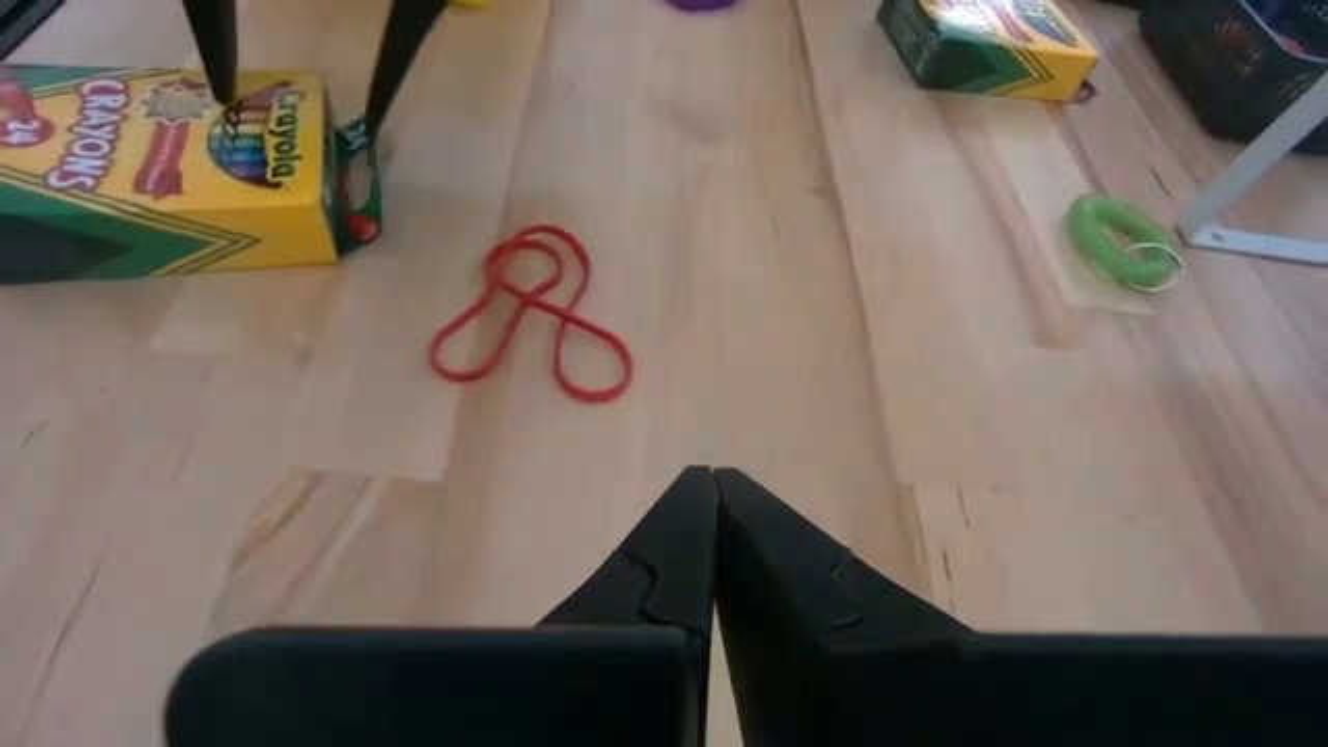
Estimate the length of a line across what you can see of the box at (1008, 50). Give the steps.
Real size ≈ 10.2 cm
Opposite edges: (899, 50), (1094, 50)
Apparent size = 1094 − 899 = 195 px
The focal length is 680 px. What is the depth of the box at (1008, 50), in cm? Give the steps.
Depth = focal length × real size / apparent size = 680 × 10.2 / 195 = 35.6 cm
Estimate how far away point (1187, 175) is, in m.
0.355
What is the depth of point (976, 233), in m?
0.294
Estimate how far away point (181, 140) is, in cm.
20.9
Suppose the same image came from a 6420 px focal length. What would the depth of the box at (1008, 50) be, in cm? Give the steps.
Depth = focal length × real size / apparent size = 6420 × 10.2 / 195 = 335.8 cm
